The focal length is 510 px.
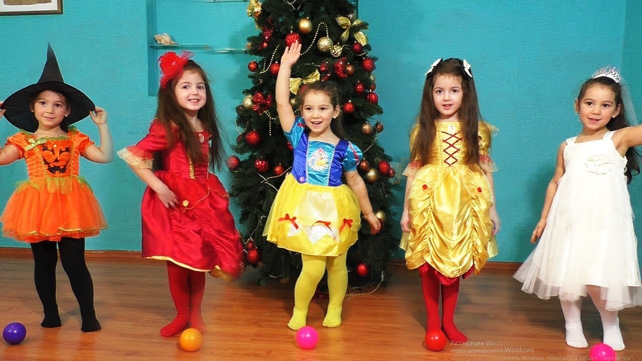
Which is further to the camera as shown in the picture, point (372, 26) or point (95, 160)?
point (372, 26)

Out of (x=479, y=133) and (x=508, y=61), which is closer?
(x=479, y=133)

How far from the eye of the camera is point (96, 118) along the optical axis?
2646 mm

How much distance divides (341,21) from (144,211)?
1.56 meters

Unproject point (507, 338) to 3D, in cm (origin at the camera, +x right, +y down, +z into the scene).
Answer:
(92, 78, 250)

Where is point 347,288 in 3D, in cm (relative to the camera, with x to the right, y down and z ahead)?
(18, 70, 332)

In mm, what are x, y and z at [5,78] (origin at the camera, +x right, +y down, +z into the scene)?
(-2492, -802, 4012)

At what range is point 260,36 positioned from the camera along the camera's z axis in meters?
3.09

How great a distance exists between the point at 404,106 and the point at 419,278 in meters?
1.25

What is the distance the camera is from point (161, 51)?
3916 mm

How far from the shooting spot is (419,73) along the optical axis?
372 cm

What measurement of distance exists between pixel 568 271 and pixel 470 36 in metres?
1.96

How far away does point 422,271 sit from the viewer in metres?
2.47

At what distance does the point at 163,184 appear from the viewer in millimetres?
2350

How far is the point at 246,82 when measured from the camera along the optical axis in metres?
3.83

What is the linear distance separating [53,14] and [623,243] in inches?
161

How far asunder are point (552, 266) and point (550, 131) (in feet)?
5.24

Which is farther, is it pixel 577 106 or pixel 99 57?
pixel 99 57

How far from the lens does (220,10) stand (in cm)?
379

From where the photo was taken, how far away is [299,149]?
256 cm

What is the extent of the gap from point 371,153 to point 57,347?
195cm
